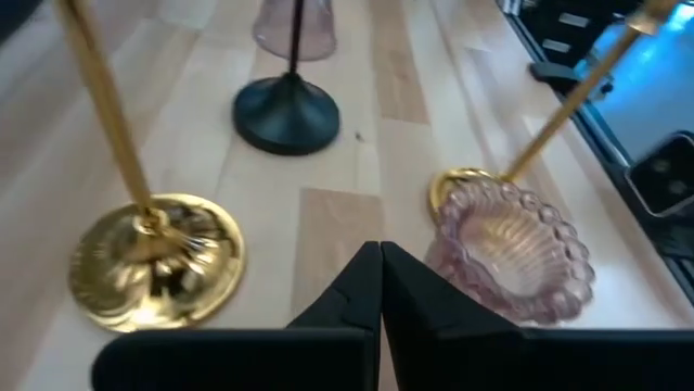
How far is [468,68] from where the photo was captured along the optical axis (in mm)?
330

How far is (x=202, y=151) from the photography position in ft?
0.652

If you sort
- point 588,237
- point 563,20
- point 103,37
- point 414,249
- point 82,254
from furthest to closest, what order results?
point 563,20 → point 103,37 → point 588,237 → point 414,249 → point 82,254

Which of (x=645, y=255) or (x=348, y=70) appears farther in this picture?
(x=348, y=70)

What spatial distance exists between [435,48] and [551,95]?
0.392 feet

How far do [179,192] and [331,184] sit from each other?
0.264 ft

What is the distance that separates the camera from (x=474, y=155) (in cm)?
25.0

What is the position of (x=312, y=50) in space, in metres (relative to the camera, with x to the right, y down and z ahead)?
(-0.030, -0.123, 0.288)

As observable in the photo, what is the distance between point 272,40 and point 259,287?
0.214 metres

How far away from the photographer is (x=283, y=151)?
20.7 centimetres

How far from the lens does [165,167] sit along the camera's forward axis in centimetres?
18.6

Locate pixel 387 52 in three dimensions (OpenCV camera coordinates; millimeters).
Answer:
(35, -133, 317)

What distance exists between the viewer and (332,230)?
18.4cm

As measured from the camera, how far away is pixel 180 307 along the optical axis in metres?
0.134

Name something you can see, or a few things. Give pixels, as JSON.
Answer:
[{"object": "pink candle stick holder", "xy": [510, 248]}]

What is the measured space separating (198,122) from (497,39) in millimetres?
338

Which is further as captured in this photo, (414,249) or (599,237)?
(599,237)

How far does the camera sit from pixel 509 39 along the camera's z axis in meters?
0.396
